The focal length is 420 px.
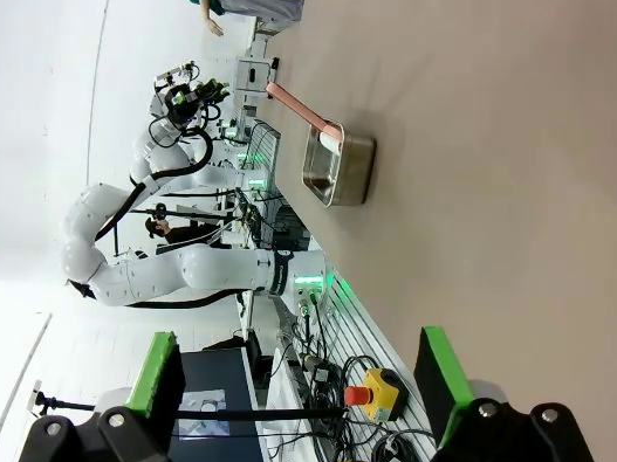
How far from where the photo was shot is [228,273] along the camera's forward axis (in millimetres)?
1080

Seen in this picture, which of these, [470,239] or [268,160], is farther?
[268,160]

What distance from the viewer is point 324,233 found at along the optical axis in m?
0.802

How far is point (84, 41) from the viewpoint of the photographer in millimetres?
3186

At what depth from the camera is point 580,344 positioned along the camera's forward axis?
256mm

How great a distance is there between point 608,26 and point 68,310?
361.6 cm

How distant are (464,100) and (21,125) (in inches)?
158.38

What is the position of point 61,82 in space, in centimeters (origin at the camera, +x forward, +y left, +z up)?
(322.2, 221.7, 133.5)

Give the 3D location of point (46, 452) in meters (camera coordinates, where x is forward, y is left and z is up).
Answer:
(0.076, 0.061, -0.051)

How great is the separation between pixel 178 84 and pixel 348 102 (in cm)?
54.4

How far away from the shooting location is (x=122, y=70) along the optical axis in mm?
3391

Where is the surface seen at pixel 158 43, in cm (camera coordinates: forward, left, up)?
(342.2, 134.6, 168.5)

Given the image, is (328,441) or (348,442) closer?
(348,442)

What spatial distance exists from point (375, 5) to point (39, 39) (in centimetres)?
373.2

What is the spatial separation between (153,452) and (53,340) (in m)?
3.288

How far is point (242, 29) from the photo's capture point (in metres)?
3.743

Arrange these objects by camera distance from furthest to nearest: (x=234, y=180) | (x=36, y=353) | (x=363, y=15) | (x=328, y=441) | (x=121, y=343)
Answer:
1. (x=121, y=343)
2. (x=36, y=353)
3. (x=234, y=180)
4. (x=328, y=441)
5. (x=363, y=15)

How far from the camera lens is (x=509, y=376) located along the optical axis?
12.66 inches

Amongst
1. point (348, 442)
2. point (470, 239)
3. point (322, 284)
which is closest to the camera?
point (470, 239)

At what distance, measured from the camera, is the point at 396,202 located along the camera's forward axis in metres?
0.548

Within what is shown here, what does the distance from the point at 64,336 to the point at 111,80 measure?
7.328 feet

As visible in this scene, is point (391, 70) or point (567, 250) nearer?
point (567, 250)

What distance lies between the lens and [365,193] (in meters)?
0.635
